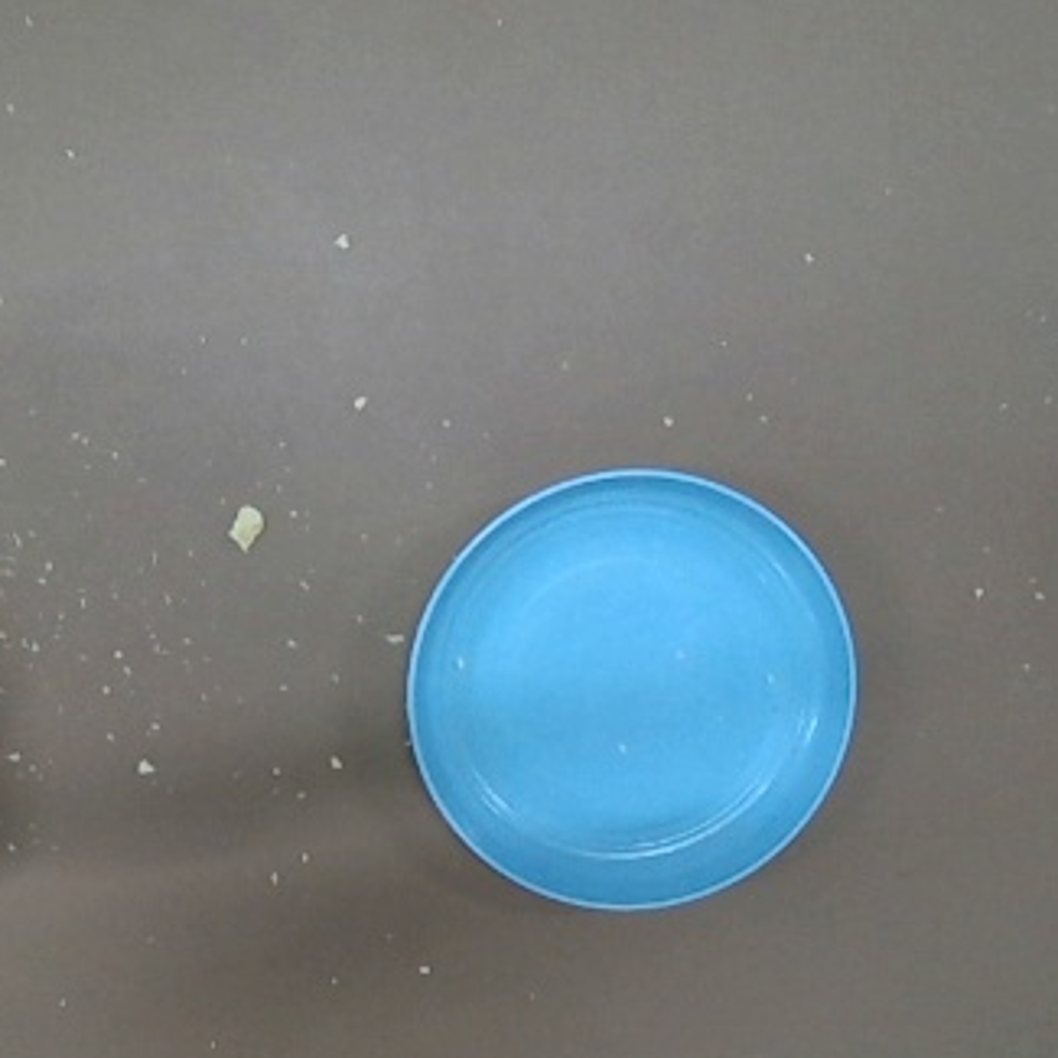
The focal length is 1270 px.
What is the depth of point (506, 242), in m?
0.55
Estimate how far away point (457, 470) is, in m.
0.57
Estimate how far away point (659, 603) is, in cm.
56.9
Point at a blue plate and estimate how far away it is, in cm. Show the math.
Location: (633, 655)
Endpoints: (411, 688), (854, 688)
Span in the image = 854 - 411 = 443 px
True span ≈ 19.8 cm
Depth = focal length · true span / span in the image = 1270 · 19.8 / 443 = 56.8 cm
